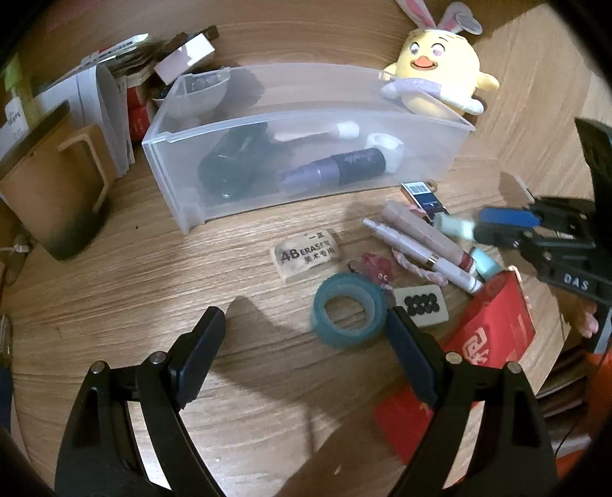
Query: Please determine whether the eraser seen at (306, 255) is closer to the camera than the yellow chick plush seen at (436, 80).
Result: Yes
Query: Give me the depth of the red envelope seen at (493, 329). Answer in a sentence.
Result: The estimated depth of the red envelope seen at (493, 329) from the camera is 3.8 in.
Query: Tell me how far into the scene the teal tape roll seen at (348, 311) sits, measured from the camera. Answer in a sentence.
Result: The teal tape roll seen at (348, 311) is at a depth of 5.2 in.
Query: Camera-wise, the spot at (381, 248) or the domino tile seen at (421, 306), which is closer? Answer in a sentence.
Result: Comparing the spot at (381, 248) with the domino tile seen at (421, 306), the nearer to the camera is the domino tile seen at (421, 306).
